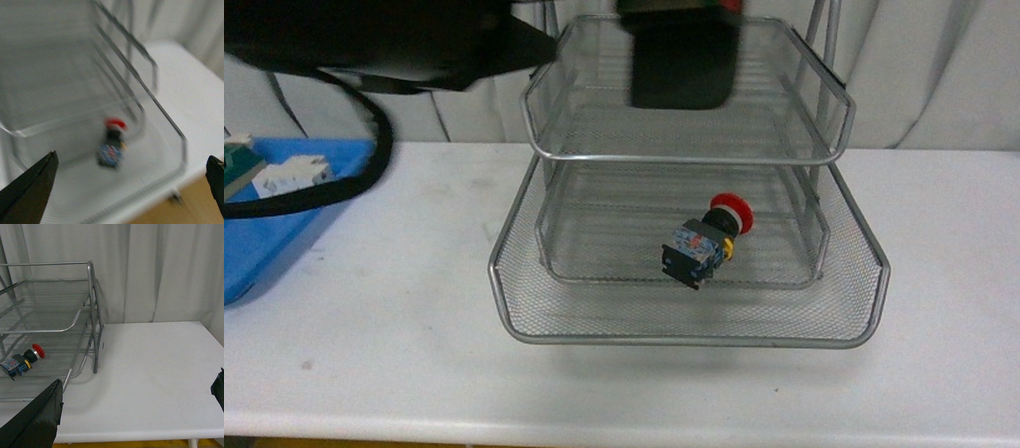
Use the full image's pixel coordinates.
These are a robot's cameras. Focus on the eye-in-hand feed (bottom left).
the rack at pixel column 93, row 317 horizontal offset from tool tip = 7.0 centimeters to the left
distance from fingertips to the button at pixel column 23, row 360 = 36.5 centimeters
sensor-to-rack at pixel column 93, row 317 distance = 49.8 centimeters
